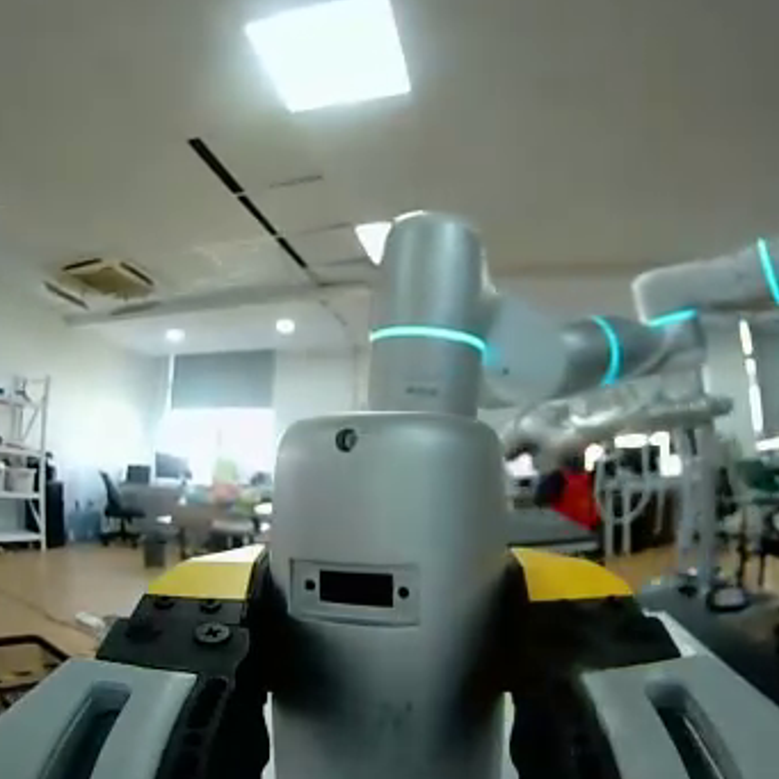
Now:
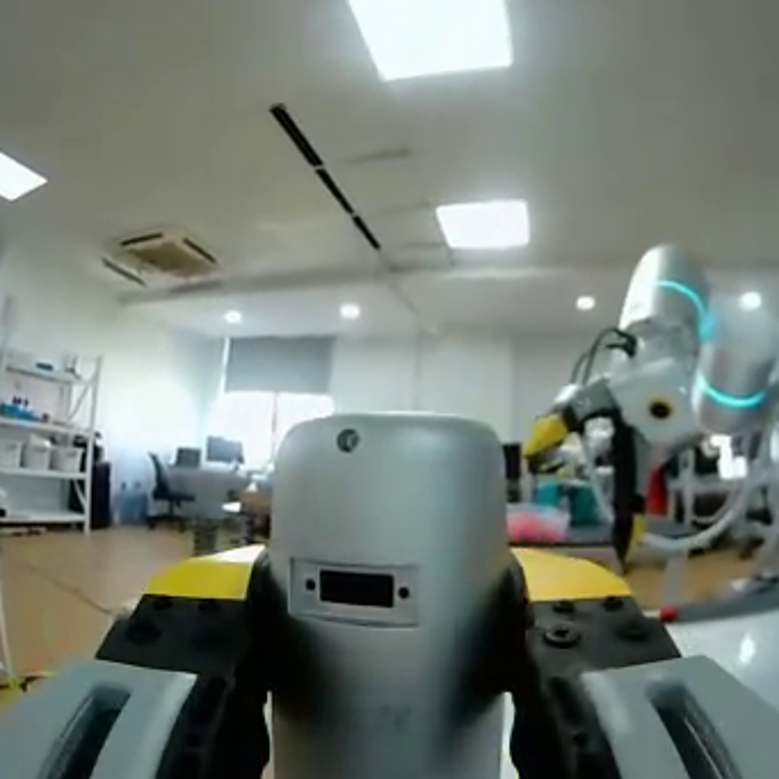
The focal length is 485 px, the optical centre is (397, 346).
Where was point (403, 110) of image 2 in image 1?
[312, 138]
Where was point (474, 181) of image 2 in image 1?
[388, 201]
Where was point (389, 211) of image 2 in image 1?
[311, 231]
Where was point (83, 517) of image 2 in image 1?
[39, 536]
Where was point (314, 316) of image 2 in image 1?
[251, 332]
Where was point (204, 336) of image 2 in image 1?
[148, 355]
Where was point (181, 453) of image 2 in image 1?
[131, 470]
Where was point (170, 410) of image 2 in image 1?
[118, 428]
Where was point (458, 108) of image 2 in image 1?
[364, 134]
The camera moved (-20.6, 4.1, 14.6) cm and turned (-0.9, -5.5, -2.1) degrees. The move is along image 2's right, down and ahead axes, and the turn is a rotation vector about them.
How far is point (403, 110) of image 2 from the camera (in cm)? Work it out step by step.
Match in image 1: (312, 138)
Lens distortion: too large to triangulate
Depth by eye ≈ 222.8 cm
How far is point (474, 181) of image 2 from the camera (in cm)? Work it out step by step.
Match in image 1: (388, 201)
Lens distortion: too large to triangulate
Depth by eye ≈ 284.1 cm
